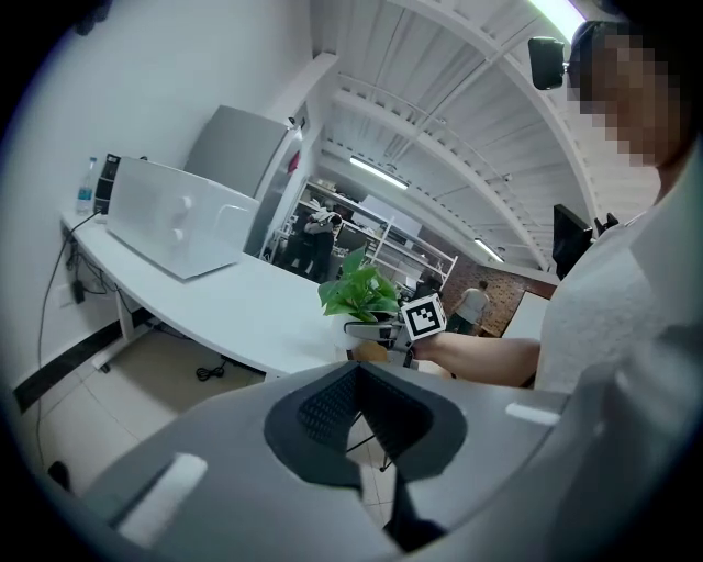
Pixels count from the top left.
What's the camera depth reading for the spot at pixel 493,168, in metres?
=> 1.67 metres.
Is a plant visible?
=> Yes.
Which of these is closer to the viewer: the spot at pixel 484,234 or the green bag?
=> Not found.
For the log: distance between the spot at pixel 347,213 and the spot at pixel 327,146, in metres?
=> 1.57 metres.
